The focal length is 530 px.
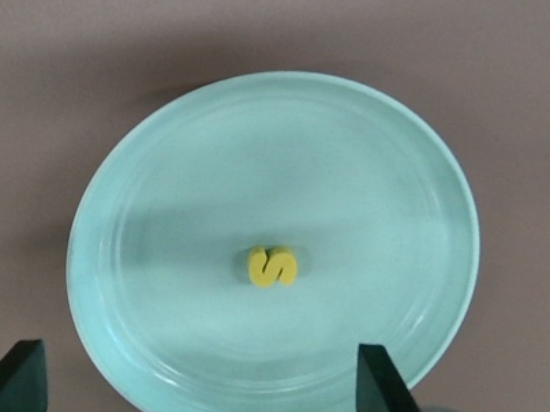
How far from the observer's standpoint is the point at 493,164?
0.279 m

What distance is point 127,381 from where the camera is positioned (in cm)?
27.0

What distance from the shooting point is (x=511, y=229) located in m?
0.294

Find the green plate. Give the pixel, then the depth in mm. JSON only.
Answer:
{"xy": [145, 231], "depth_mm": 260}

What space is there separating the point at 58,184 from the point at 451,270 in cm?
20.1

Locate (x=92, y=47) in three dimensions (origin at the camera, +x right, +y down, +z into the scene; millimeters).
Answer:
(-84, -73, 231)

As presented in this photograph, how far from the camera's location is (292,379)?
299 millimetres

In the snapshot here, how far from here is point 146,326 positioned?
276 millimetres

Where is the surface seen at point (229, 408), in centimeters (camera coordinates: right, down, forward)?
(-2.5, 10.9, 29.4)

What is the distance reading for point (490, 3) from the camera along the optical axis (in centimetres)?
24.9

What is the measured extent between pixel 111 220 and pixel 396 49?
0.520 feet

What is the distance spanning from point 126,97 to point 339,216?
4.74 inches

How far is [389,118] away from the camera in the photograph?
0.242 metres

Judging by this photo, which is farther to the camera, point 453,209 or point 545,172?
point 545,172

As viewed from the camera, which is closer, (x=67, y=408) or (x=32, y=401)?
(x=32, y=401)

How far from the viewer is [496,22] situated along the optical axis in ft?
0.828

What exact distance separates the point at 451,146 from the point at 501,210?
0.158 ft

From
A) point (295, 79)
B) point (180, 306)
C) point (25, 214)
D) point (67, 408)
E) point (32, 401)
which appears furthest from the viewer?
point (67, 408)
